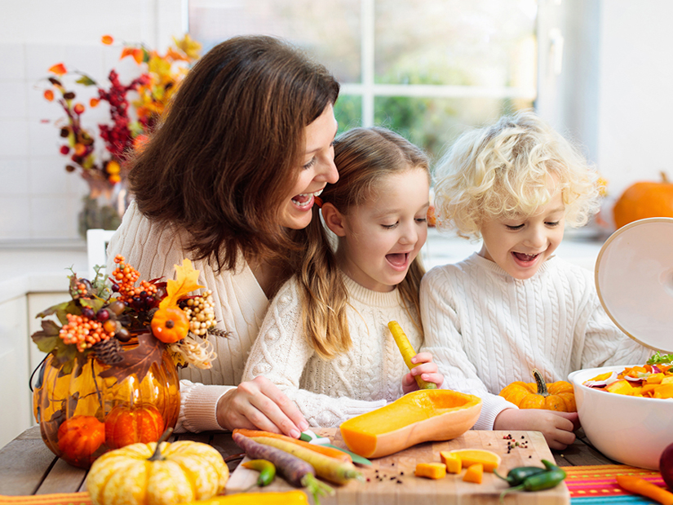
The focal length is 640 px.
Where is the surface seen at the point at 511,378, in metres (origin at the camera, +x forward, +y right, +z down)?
(1.25, 0.35, 0.25)

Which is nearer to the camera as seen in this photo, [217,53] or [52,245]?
[217,53]

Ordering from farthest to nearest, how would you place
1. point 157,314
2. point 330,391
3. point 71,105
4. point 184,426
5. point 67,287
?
point 71,105 → point 67,287 → point 330,391 → point 184,426 → point 157,314

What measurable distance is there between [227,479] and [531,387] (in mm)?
598

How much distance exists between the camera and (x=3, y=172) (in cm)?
243

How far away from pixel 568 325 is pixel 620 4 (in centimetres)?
181

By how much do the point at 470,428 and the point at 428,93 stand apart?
203cm

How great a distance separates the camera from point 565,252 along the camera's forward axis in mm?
2229

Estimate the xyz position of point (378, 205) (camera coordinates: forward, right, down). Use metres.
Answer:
(1.21, 0.08, -0.09)

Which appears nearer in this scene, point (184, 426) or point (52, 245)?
point (184, 426)

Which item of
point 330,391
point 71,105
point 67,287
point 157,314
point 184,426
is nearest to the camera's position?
point 157,314

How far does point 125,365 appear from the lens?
2.69 feet

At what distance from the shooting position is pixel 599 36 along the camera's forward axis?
2.52 meters

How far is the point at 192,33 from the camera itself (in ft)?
8.49

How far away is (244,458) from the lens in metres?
0.88

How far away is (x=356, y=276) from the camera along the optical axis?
4.29 feet

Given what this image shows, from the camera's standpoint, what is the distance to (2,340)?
1807 mm

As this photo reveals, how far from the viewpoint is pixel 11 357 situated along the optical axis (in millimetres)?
1866

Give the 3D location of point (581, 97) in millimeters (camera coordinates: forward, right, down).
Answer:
(2664, 1045, -662)

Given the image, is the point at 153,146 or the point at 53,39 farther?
the point at 53,39

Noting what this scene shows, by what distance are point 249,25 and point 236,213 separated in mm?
1698

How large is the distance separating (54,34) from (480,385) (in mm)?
2064

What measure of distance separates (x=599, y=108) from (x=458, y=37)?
658 mm
